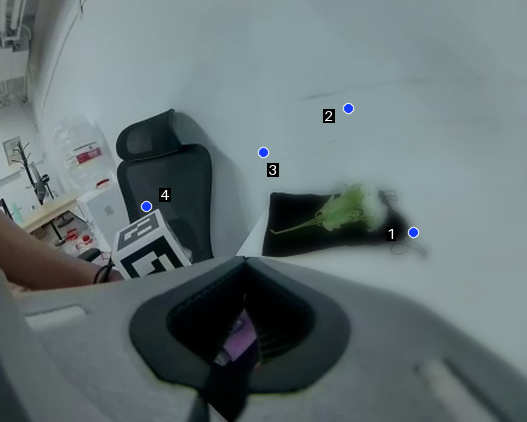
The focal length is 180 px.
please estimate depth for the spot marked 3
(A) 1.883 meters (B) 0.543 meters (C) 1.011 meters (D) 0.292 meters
(B) 0.543 meters
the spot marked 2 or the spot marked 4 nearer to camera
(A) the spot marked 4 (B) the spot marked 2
(B) the spot marked 2
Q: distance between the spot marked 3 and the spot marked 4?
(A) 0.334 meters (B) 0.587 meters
(B) 0.587 meters
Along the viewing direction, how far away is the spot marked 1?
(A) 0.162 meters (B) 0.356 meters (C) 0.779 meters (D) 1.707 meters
(B) 0.356 meters
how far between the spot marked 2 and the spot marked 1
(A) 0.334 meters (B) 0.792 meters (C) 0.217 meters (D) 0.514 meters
(A) 0.334 meters
